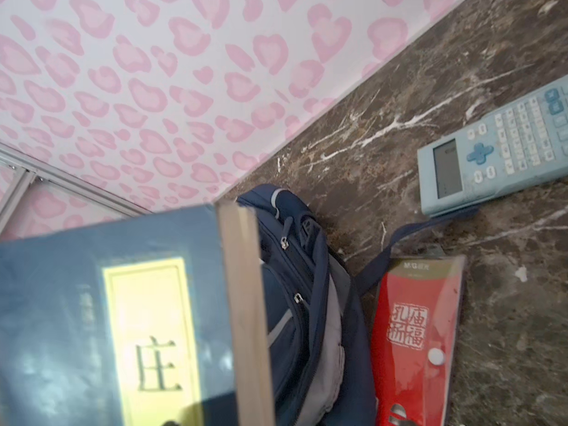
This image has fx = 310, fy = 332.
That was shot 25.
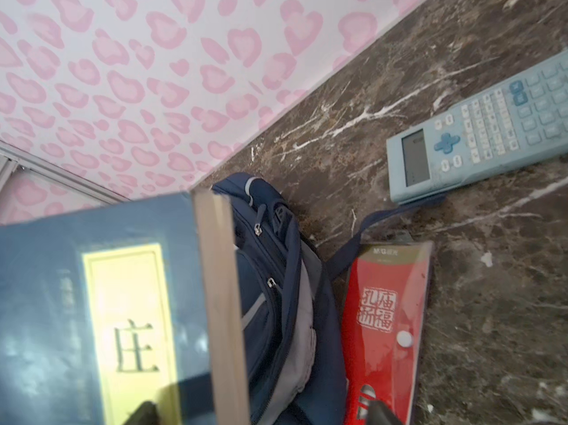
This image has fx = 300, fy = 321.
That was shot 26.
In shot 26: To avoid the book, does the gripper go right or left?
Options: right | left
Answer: left
